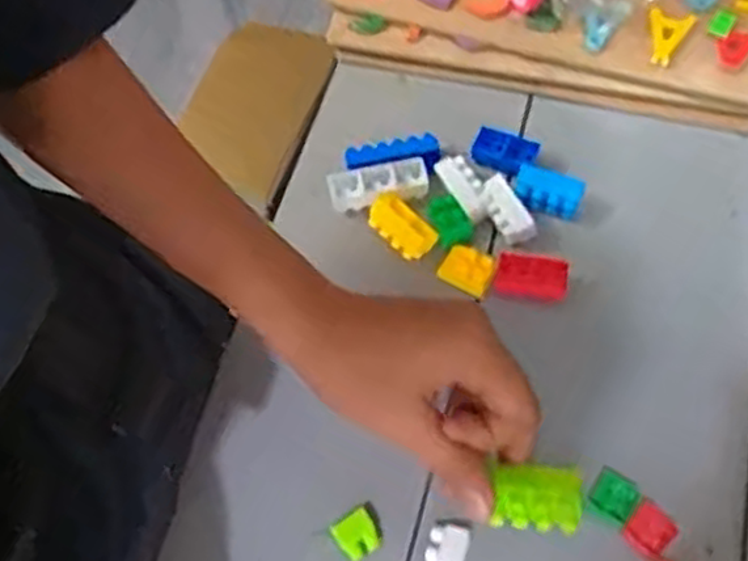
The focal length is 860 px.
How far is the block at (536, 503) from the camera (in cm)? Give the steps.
Opposite edges: (491, 498), (584, 498)
Real size ~ 3.8 cm
Size in pixels = 584 - 491 = 93 px
Distance = focal length * real size / size in pixels = 860 * 3.8 / 93 = 35.1 cm
